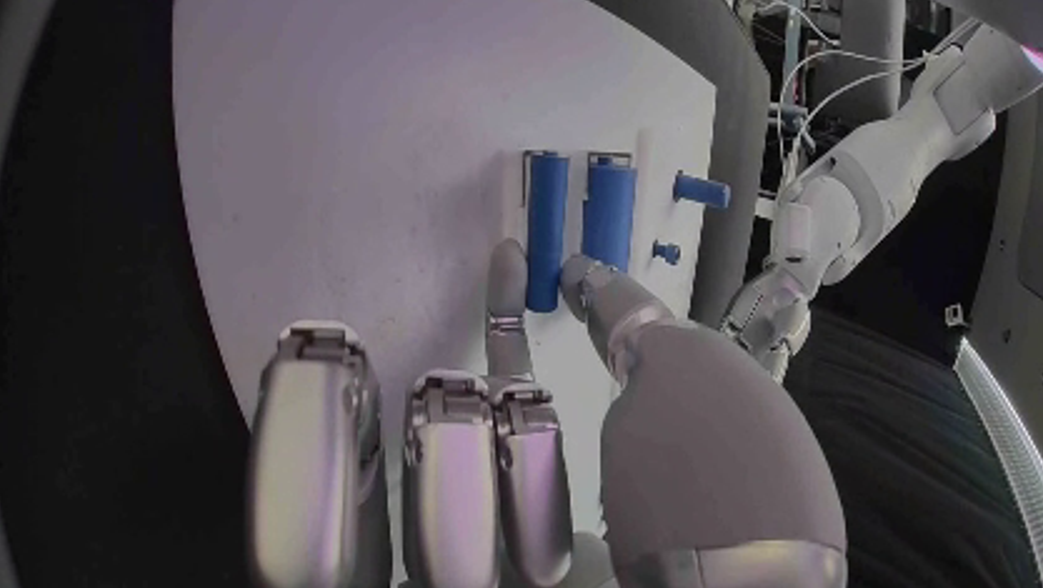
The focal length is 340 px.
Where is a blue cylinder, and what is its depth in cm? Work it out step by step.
Position in the image: (609, 186)
Opposite edges: (583, 212), (631, 216)
Size in pixels = √((631 - 583)² + (216 - 212)²) = 48 px
Real size ≈ 2.3 cm
Distance from the camera = focal length · real size / size in pixels = 340 · 2.3 / 48 = 16.3 cm
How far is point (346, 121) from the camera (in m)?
0.081
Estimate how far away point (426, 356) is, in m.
0.128
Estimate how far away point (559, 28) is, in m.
0.135
